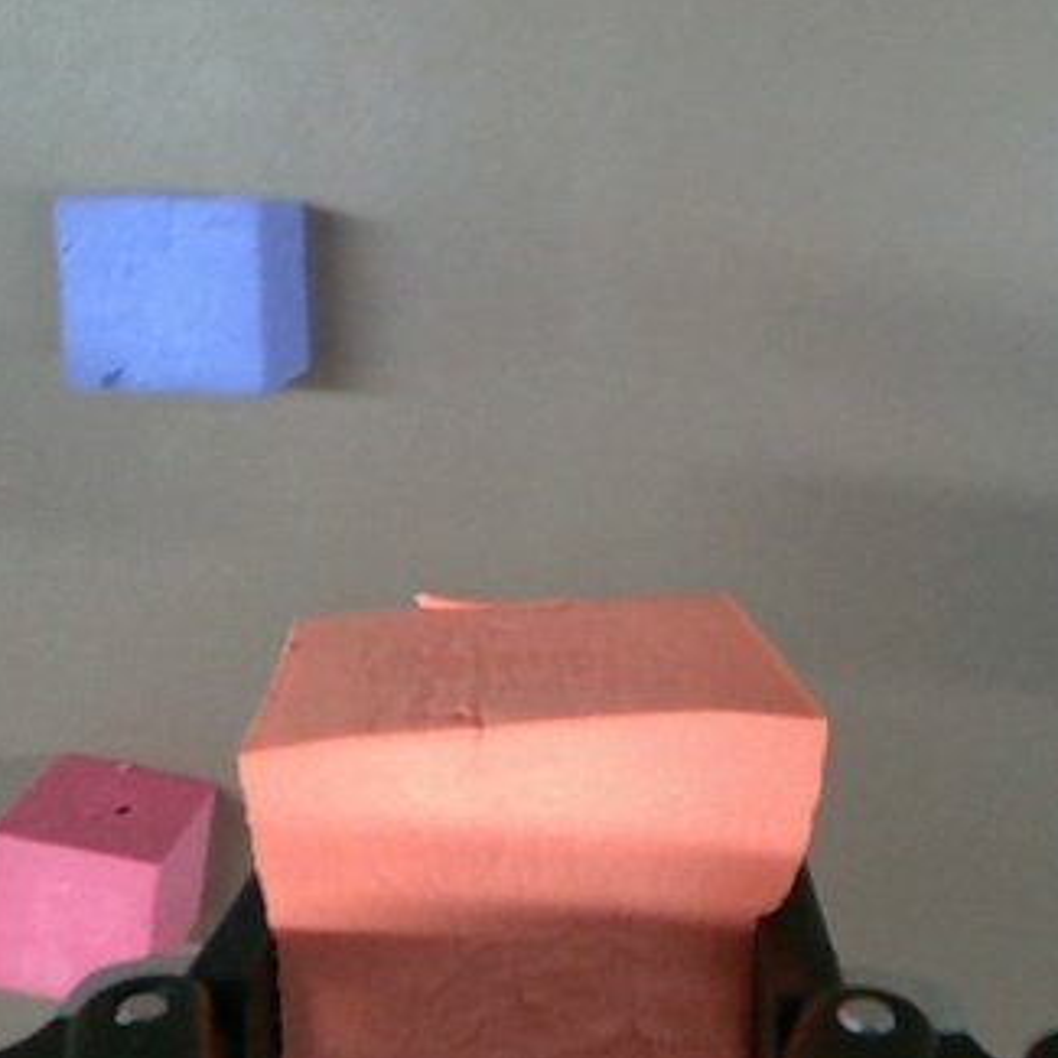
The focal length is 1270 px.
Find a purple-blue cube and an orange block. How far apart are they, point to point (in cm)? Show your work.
Purple-blue cube: at (180, 291), depth ≈ 37.9 cm
Orange block: at (525, 929), depth ≈ 13.4 cm
Gap across the image ≈ 15.9 cm
Depth gap = 37.9 - 13.4 = 24.5 cm
Total distance = √(gap across the image² + depth gap²) = √(15.9² + 24.5²) = 29.2 cm
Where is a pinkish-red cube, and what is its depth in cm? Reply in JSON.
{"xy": [89, 874], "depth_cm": 42.3}
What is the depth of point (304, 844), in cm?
12.9
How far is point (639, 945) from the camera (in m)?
0.136
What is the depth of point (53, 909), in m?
0.426
